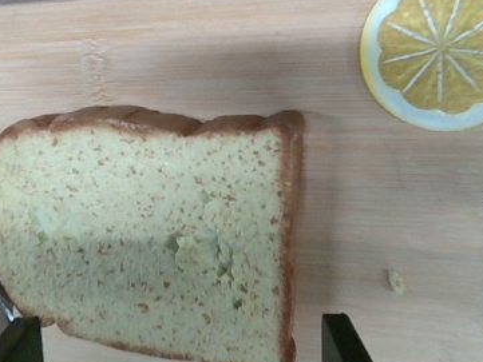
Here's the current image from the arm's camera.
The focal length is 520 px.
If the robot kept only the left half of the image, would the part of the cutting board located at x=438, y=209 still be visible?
no
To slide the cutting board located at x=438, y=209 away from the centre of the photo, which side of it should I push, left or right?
left
